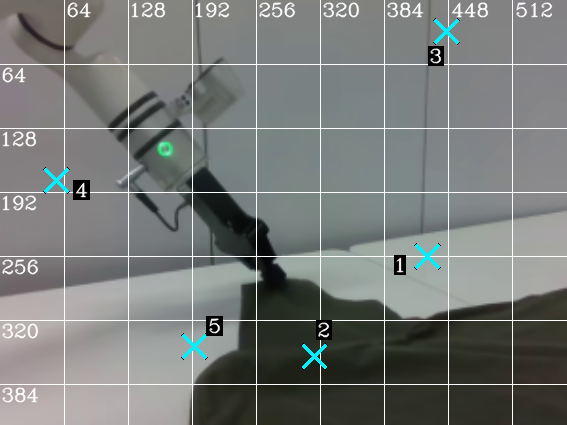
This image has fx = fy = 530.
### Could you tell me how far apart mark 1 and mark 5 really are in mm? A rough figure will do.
438mm

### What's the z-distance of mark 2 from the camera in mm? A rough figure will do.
494mm

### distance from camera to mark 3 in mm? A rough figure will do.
942mm

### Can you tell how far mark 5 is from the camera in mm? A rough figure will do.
547mm

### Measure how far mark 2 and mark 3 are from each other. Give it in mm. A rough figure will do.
681mm

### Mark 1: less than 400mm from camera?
no

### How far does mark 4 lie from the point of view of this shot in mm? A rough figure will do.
763mm

